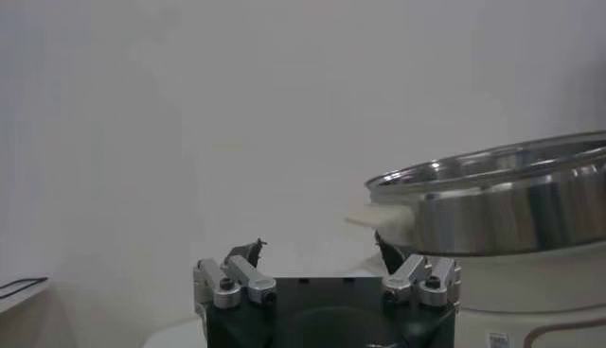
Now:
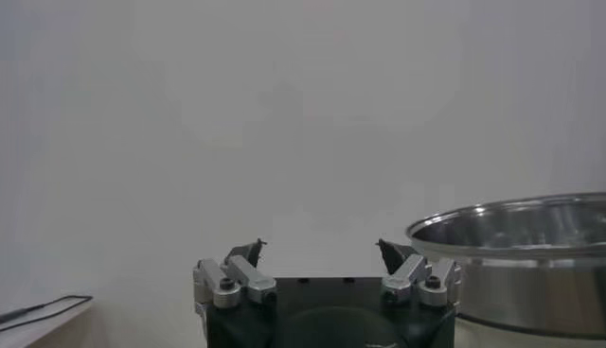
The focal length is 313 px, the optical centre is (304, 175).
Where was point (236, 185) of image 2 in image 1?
[198, 155]
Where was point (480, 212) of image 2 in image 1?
[436, 167]
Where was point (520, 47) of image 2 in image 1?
[473, 14]
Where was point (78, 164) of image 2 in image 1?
[20, 137]
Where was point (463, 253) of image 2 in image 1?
[416, 190]
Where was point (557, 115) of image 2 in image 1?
[507, 80]
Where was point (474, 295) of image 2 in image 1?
[427, 229]
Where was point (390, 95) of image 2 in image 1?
[351, 60]
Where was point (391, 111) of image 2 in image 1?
[352, 76]
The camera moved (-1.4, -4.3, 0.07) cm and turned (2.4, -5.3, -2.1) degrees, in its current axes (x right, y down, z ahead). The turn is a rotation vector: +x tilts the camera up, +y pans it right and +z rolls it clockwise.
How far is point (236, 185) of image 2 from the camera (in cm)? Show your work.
In image 1: (198, 155)
Lens distortion: small
With the camera's turn undone = (198, 155) rotated by (-2.4, 5.3, 2.1) degrees = (230, 165)
Shift in y = 165 - 185 = -20 px
Pixels from centre = 165 - 175 = -10 px
Depth = (focal length * move down - pixels from centre * move ahead) / shift = (313 * (-4.3) - (-10) * 0.07) / (-20) = (-1345.9 - (-0.7)) / (-20) = -1345.2 / (-20) = 67.3 cm
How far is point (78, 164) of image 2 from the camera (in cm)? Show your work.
In image 1: (20, 137)
Lens distortion: small
With the camera's turn undone = (20, 137) rotated by (-2.4, 5.3, 2.1) degrees = (71, 143)
Shift in y = 143 - 164 = -21 px
Pixels from centre = 143 - 175 = -32 px
Depth = (focal length * move down - pixels from centre * move ahead) / shift = (313 * (-4.3) - (-32) * 0.07) / (-21) = (-1345.9 - (-2.24)) / (-21) = -1343.66 / (-21) = 64.0 cm
